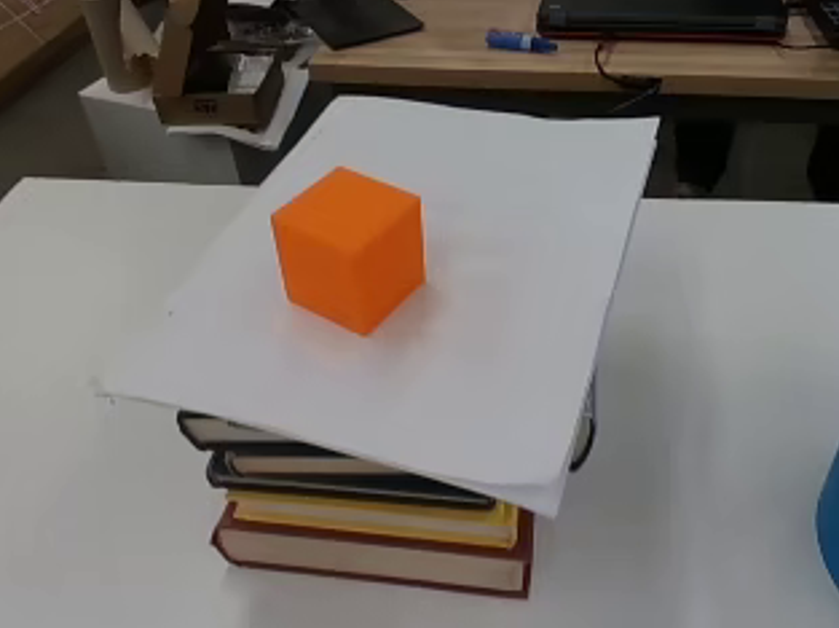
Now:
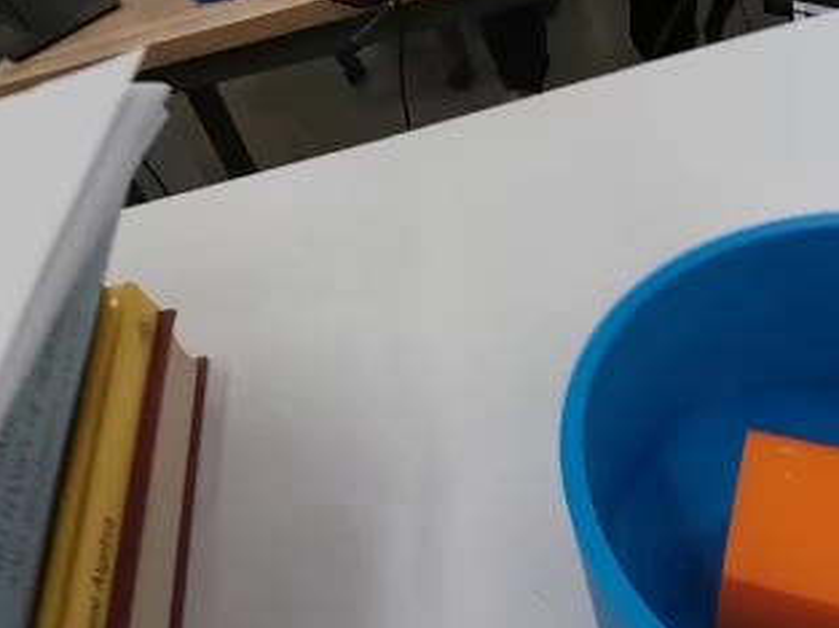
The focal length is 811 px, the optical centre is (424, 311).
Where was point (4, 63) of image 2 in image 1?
[322, 46]
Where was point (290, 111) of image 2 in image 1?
hidden
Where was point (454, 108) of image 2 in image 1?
hidden
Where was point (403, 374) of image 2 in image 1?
[685, 353]
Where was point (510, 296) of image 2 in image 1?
[767, 327]
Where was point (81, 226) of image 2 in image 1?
[630, 203]
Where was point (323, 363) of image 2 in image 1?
[627, 331]
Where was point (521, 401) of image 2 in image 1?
[769, 391]
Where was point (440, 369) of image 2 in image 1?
[712, 357]
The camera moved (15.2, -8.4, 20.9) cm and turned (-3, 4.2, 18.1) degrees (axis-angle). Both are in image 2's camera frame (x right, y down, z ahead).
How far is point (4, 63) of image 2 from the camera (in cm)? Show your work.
Match in image 1: (322, 46)
Lens distortion: small
Corrected for the turn = (322, 46) rotated by (3, -4.2, -18.1) degrees = (172, 50)
Disparity in x = 172 - 4 = 168 px
Pixels from centre = 172 - 424 = -252 px
Depth = (focal length * move right - pixels from centre * move ahead) / disparity = (811 * 15.2 - (-252) * 20.9) / 168 = (12327.2 - (-5266.8)) / 168 = 17594 / 168 = 104.7 cm
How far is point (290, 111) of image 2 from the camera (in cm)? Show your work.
Match in image 1: hidden, so can't triangulate
Estimated depth ≈ 222.2 cm
